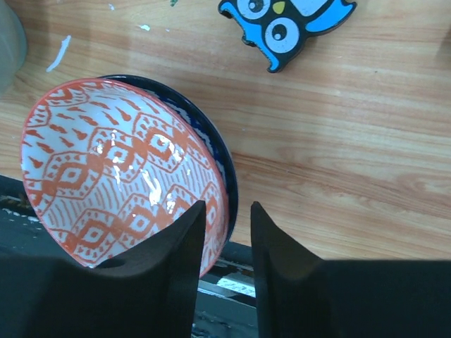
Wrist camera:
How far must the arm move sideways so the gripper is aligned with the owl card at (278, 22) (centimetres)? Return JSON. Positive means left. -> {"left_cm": -2.6}
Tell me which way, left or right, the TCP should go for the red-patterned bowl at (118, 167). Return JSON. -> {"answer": "left"}
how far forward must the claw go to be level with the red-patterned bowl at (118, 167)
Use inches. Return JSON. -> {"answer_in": 1.6}
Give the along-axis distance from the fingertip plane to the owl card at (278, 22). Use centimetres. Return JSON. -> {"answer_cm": 7.8}
